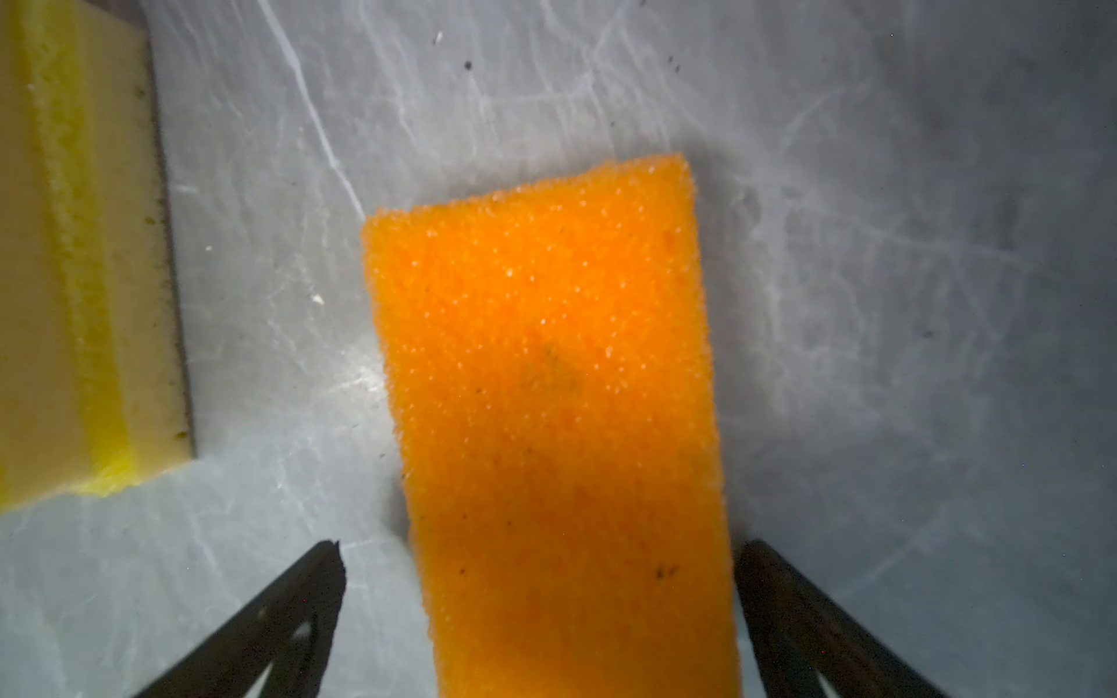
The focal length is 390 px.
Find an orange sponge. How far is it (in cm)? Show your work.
Pixel: (537, 289)
Endpoints: (402, 457), (715, 424)
Size in pixels = sqrt((715 - 402)^2 + (457 - 424)^2) = 315 px
Actual size ≈ 6.8 cm
Distance from the camera = focal length * actual size / size in pixels = 390 * 6.8 / 315 = 8.4 cm
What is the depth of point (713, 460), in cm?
8.3
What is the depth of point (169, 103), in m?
0.109
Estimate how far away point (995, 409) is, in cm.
8.7
